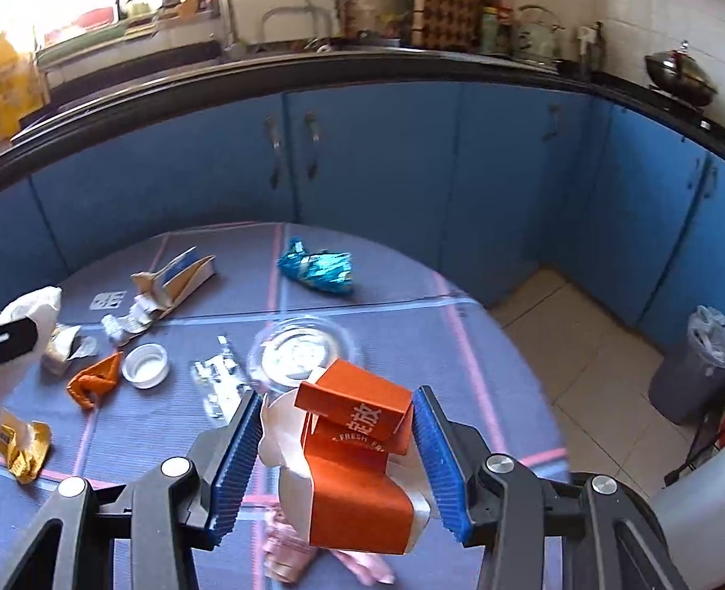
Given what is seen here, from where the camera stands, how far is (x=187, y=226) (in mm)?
487

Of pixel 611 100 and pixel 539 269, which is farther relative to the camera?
pixel 539 269

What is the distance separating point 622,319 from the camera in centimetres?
118.8

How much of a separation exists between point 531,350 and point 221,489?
117.5cm

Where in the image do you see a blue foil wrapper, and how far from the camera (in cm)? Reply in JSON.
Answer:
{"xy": [319, 267], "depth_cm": 33.4}

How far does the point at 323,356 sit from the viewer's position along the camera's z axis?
28.1 centimetres

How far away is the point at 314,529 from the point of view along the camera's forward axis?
86mm

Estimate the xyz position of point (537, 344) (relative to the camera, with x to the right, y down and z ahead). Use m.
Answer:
(0.576, 0.160, 1.102)

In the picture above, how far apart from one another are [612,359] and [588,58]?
1.232m

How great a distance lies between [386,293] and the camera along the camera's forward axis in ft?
1.127

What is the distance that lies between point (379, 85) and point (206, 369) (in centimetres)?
51.2

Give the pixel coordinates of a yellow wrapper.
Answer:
(19, 443)

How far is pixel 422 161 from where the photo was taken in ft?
2.263

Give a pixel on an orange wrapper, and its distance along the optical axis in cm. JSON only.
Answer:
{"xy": [92, 377], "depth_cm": 23.5}

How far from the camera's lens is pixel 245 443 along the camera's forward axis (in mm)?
91

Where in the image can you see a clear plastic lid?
(298, 352)

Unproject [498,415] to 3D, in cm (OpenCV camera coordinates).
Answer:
(10.0, 8.7, 24.5)

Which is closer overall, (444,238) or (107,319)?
(107,319)

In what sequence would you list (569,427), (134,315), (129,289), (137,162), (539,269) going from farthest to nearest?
(539,269), (569,427), (137,162), (129,289), (134,315)

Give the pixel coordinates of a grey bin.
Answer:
(696, 367)

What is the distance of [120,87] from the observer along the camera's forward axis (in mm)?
649

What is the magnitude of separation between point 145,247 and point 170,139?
0.148m

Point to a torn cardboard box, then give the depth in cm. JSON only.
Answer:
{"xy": [176, 279], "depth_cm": 31.9}
